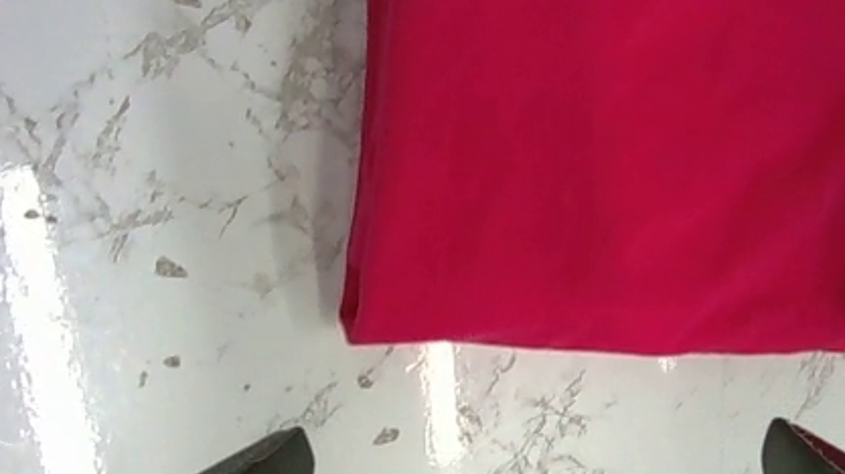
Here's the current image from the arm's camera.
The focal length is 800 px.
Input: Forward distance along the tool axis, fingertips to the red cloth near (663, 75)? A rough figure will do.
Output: 8in
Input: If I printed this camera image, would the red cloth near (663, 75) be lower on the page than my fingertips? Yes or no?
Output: No
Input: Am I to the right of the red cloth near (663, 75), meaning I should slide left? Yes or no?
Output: No
